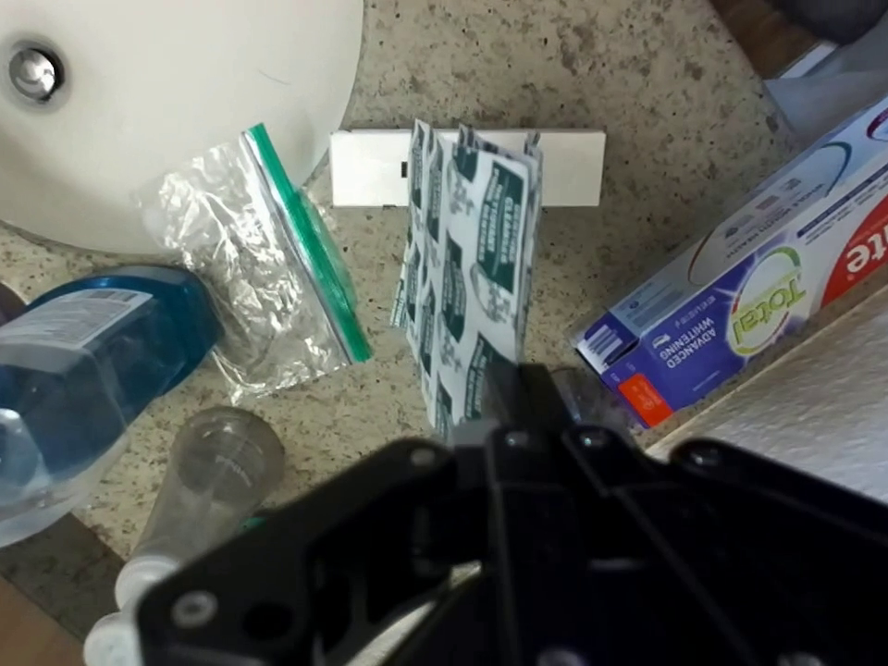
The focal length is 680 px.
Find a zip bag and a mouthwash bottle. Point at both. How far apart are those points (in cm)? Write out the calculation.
Zip bag: pixel (255, 267), depth: about 44.6 cm
Mouthwash bottle: pixel (69, 341), depth: about 30.8 cm
Difference in the image plane: about 7.4 cm
Depth difference = 44.6 - 30.8 = 13.8 cm
Distance = sqrt(difference in the image plane^2 + depth difference^2) = sqrt(7.4^2 + 13.8^2) = 15.7 cm
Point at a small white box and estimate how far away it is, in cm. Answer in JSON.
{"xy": [571, 166], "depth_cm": 38.4}
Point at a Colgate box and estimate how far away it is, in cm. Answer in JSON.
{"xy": [774, 260], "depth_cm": 34.7}
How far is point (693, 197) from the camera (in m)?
0.428
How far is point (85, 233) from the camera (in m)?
0.453
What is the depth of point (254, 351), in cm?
46.2
